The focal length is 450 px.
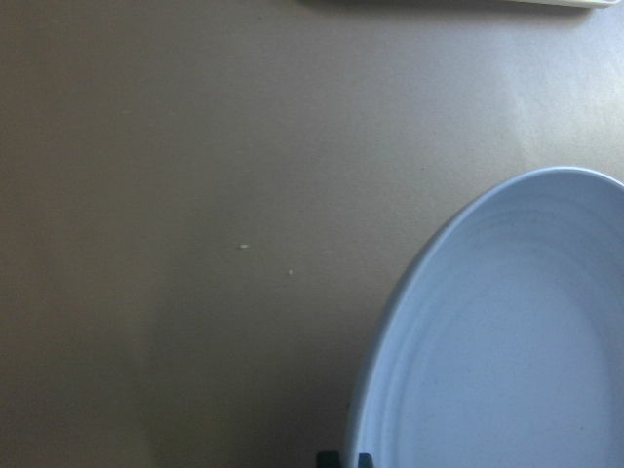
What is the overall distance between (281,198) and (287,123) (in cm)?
3.7

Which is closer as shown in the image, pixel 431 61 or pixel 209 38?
pixel 209 38

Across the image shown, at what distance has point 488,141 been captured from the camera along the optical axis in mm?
284

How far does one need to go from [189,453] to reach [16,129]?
141 millimetres

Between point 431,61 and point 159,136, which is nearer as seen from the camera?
point 159,136

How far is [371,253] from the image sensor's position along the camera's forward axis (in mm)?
234

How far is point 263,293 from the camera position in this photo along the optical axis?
204 millimetres

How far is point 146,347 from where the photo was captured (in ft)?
0.59

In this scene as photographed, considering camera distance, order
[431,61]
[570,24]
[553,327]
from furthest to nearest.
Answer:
[570,24], [431,61], [553,327]

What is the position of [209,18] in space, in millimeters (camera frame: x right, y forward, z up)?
(-47, 207, 100)

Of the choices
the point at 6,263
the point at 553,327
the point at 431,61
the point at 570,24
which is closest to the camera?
the point at 6,263

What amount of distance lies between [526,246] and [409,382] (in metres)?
0.08

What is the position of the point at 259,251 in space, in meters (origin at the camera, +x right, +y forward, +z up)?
(-0.024, 0.206, -0.007)

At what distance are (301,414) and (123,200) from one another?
12.1 cm

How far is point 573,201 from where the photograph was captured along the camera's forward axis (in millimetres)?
193

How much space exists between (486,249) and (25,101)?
0.616 feet

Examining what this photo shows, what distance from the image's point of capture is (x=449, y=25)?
0.28m

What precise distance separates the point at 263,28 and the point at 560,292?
186 mm

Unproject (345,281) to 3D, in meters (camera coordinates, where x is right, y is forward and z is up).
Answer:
(0.016, 0.225, -0.022)

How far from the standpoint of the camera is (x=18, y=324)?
0.16 metres

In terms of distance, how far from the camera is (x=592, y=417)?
21.2cm

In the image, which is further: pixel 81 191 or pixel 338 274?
pixel 338 274

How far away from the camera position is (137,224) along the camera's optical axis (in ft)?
0.60
